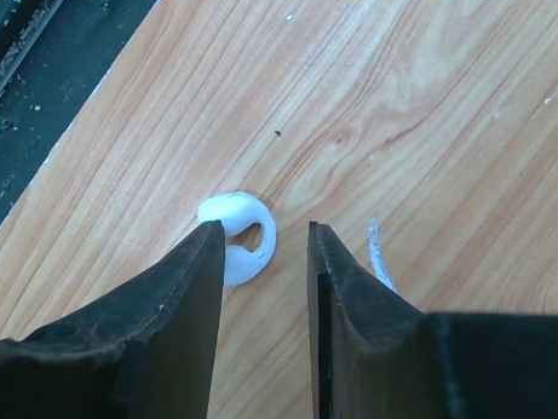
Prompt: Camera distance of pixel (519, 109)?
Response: 15.7 cm.

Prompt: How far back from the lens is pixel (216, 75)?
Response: 16.4 cm.

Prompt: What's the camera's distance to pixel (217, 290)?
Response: 14.4 cm.

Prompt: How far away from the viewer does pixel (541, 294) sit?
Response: 16.1 cm.

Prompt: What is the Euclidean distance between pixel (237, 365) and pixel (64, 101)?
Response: 11.3 cm.

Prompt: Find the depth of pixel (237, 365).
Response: 16.9 cm.

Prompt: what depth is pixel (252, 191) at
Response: 16.5 cm.

